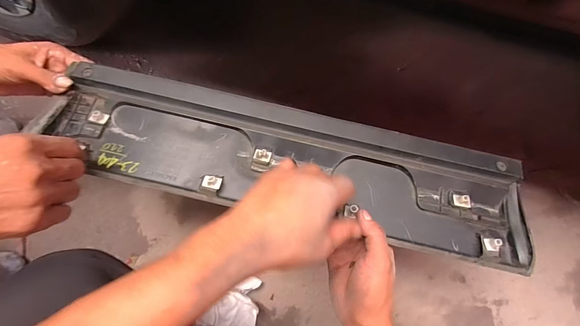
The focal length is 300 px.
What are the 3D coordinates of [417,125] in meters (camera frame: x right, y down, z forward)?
(0.304, -0.089, 0.714)

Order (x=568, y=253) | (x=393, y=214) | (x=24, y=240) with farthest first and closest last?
(x=24, y=240), (x=568, y=253), (x=393, y=214)

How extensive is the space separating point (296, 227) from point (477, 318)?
0.522 metres

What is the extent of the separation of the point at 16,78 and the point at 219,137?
0.262 metres

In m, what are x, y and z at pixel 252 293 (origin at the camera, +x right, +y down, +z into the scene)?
(-0.072, 0.255, 0.590)

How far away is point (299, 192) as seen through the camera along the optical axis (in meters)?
0.258

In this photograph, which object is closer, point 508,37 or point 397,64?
point 508,37

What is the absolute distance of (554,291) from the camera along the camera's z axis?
1.823ft

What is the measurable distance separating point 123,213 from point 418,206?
0.599m

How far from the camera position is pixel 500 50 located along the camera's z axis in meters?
0.600

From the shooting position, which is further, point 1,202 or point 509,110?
point 509,110

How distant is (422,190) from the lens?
1.228 ft

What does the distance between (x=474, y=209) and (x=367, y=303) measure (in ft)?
0.616

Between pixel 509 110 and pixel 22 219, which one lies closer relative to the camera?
pixel 22 219

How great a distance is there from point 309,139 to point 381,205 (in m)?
0.122

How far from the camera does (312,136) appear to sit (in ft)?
1.253

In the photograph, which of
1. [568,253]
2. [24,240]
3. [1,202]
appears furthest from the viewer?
[24,240]

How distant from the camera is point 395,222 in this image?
0.364 meters

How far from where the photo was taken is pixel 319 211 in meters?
0.251

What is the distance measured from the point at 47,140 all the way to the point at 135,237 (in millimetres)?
414

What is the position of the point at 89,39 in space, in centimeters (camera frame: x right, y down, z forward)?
(-45.8, -28.1, 69.1)

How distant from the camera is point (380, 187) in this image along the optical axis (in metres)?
0.377

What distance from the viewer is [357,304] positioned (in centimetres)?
31.4
